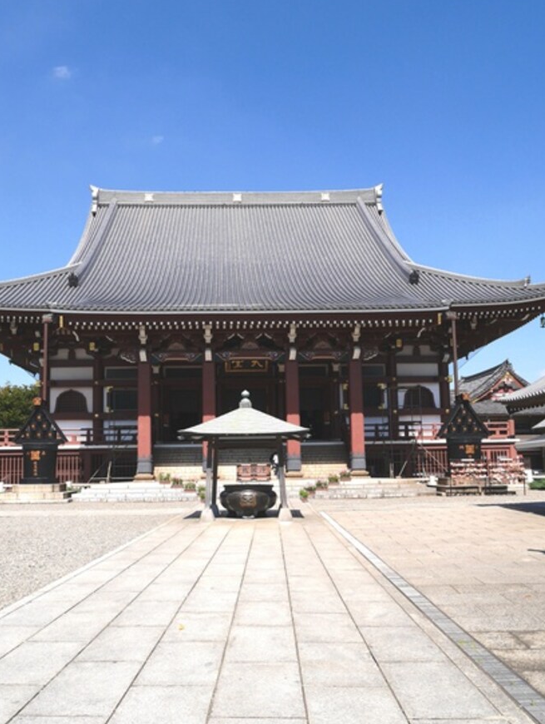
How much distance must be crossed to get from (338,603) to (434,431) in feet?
63.7

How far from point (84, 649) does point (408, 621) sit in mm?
2754

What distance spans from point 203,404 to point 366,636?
18.2 m

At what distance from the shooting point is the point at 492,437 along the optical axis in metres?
23.2

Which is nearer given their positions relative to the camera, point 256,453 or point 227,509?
point 227,509

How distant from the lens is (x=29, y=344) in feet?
78.4

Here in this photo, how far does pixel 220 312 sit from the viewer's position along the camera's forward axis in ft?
70.9

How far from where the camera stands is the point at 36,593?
5979mm

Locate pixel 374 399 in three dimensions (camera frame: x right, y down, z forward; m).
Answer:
(4.37, 1.66, 24.91)

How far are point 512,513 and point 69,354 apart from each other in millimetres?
18213

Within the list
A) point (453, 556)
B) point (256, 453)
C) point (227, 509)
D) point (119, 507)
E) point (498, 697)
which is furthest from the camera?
point (256, 453)

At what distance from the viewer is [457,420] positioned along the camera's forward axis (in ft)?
67.1

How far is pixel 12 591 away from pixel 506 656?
17.0 ft

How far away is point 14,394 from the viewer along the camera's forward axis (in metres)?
47.3

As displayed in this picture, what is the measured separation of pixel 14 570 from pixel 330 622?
483cm

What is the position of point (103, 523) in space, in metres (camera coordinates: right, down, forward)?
(-3.98, 3.79, 13.06)

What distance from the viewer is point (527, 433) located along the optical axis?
1350 inches

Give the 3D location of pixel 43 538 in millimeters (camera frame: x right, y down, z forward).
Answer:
(-4378, 3380, 10534)

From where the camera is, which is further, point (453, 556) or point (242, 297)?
point (242, 297)

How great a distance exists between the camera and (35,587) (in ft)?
21.1

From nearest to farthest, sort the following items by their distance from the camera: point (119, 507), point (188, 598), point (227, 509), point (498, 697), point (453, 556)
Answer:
1. point (498, 697)
2. point (188, 598)
3. point (453, 556)
4. point (227, 509)
5. point (119, 507)

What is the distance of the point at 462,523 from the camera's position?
1213cm

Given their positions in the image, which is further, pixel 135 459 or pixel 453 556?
pixel 135 459
